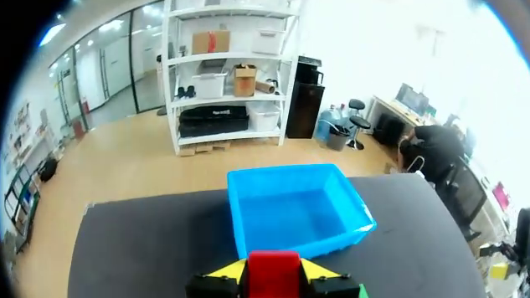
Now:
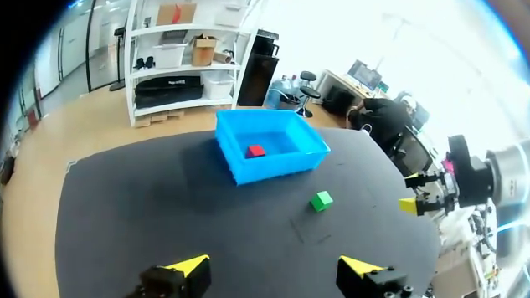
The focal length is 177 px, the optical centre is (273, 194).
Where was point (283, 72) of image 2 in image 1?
[331, 101]
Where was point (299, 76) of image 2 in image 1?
[347, 105]
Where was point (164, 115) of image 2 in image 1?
[209, 146]
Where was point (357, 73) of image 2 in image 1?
[404, 97]
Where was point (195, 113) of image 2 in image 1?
[242, 145]
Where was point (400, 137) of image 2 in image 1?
[453, 169]
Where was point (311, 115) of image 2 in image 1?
[362, 147]
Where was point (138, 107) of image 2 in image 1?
[182, 136]
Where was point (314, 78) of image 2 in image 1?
[363, 106]
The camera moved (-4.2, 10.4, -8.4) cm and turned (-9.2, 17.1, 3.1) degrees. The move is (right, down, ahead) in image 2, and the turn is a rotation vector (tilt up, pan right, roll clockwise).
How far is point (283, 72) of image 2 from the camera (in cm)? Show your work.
In image 1: (331, 101)
Lens distortion: too large to triangulate
Depth by eye ≈ 193.7 cm
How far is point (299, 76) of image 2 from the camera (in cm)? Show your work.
In image 1: (347, 105)
Lens distortion: too large to triangulate
Depth by eye ≈ 206.2 cm
